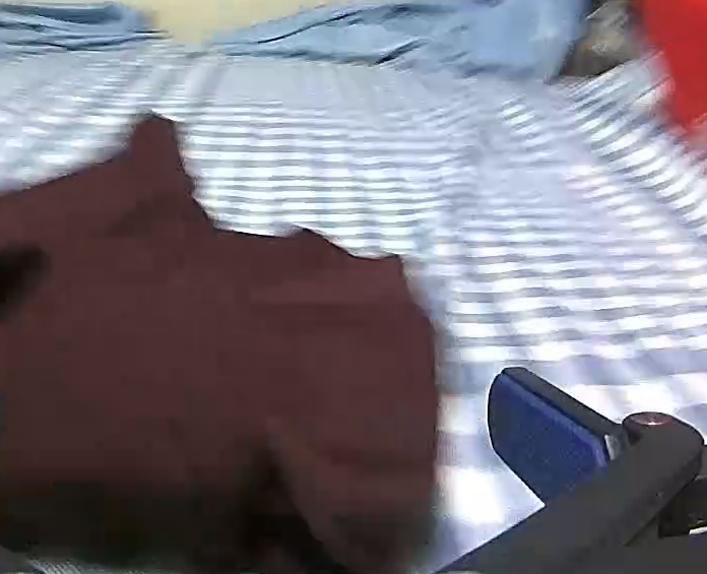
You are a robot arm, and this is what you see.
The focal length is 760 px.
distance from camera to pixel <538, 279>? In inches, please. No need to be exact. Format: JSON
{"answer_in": 16}
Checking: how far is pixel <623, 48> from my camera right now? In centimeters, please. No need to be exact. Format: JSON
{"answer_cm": 113}
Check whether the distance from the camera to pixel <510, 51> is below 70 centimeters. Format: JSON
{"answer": false}
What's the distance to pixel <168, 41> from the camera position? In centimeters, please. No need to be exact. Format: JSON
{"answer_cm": 145}
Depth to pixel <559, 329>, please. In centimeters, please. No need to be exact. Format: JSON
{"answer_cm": 36}
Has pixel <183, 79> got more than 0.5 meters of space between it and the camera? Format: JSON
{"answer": true}
